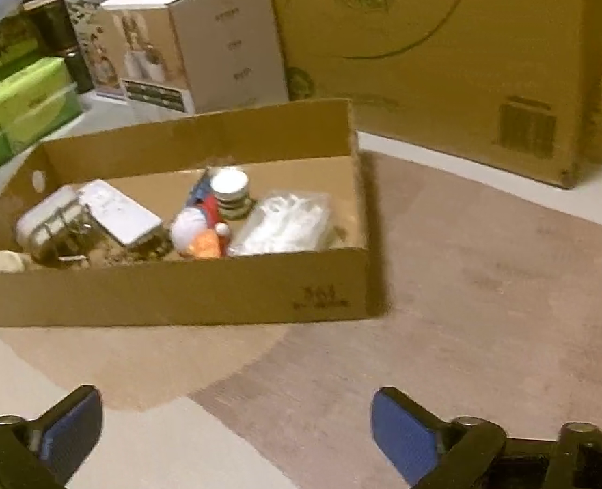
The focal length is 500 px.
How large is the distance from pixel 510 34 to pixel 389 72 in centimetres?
13.6

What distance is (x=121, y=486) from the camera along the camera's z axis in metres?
0.27

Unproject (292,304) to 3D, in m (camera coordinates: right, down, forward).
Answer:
(-0.005, 0.041, 0.345)

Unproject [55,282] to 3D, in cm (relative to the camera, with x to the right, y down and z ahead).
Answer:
(-17.6, 2.6, 33.8)

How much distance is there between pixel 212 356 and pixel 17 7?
2.010ft

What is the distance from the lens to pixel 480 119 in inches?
17.82

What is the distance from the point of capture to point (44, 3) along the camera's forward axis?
2.205ft

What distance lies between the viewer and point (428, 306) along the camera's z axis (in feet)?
1.17

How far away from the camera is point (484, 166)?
1.568 ft

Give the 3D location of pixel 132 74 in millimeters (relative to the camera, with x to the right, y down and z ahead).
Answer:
(-177, -187, 513)

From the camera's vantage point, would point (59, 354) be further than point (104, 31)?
No

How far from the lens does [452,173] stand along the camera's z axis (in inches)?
18.67

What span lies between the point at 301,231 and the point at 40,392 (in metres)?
0.23

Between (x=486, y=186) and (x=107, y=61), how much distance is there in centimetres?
55.1

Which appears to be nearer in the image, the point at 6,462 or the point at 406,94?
the point at 6,462

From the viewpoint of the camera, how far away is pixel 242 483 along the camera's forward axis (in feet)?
0.89

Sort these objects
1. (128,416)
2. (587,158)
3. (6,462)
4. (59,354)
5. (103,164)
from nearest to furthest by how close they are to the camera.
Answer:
(6,462) < (128,416) < (59,354) < (587,158) < (103,164)

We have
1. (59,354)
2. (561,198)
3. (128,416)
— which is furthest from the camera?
(561,198)

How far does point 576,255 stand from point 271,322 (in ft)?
0.82

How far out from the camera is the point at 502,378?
0.30 m

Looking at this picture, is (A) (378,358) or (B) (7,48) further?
(B) (7,48)

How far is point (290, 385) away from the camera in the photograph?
32.1 centimetres

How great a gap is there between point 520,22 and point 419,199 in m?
0.18
